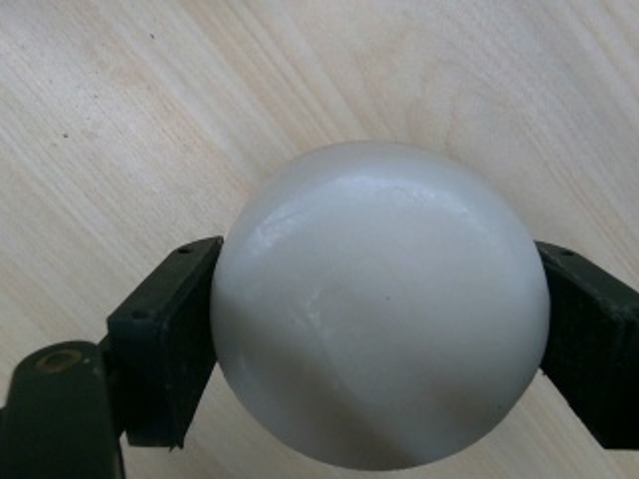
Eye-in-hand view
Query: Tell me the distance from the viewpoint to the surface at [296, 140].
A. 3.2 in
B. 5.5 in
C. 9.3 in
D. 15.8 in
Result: B. 5.5 in
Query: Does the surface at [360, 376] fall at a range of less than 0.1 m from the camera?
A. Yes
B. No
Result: A. Yes
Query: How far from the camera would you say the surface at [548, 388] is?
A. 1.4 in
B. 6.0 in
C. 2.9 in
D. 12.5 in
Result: B. 6.0 in
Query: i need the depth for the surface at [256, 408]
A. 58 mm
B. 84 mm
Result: B. 84 mm
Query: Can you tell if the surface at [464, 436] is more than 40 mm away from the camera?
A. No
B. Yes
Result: B. Yes
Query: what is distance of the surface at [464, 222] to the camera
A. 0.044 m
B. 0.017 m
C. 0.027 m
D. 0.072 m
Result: D. 0.072 m
